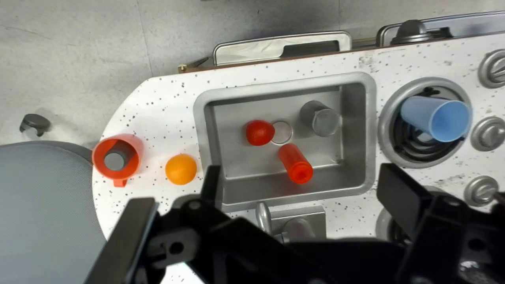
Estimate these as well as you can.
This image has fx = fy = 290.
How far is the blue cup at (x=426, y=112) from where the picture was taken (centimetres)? 32 cm
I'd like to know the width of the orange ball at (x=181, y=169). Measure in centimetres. 4 cm
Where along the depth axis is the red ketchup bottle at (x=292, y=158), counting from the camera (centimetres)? 41 cm
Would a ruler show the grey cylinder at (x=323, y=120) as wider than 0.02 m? Yes
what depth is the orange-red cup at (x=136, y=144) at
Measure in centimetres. 37 cm
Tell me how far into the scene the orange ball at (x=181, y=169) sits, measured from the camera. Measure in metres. 0.38 m
